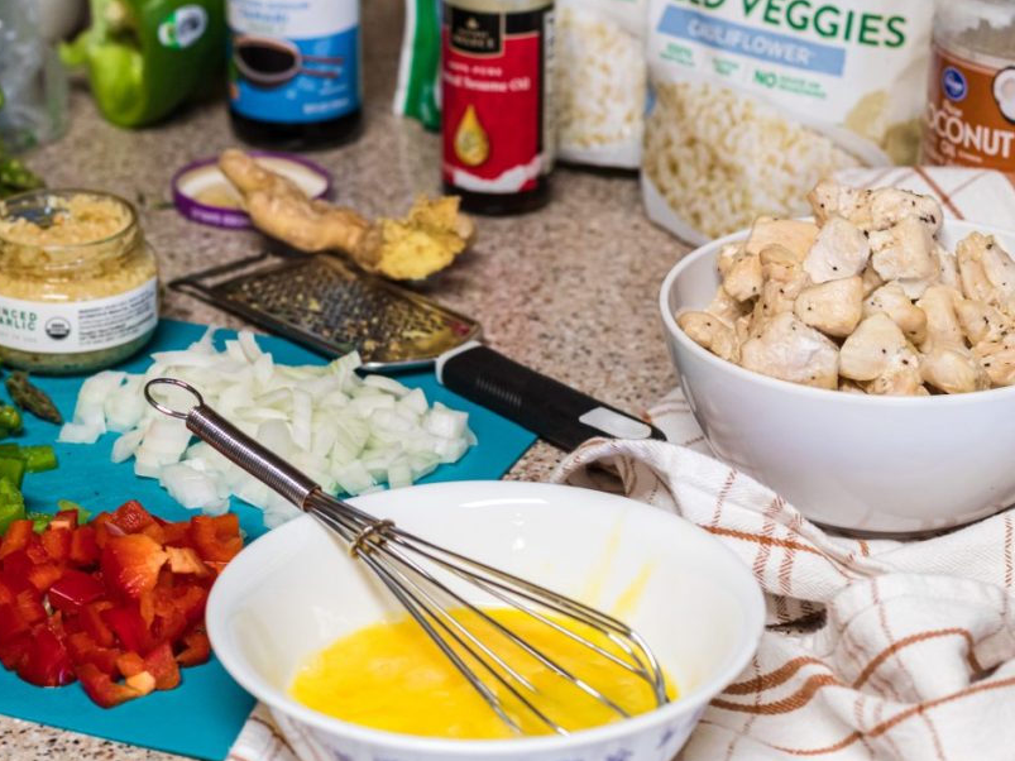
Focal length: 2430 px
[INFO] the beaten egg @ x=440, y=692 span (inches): 4.8
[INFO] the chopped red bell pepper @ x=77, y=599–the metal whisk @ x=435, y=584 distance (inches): 5.2
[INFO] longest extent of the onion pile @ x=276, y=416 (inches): 6.3
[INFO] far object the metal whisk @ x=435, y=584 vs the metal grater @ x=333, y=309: metal grater
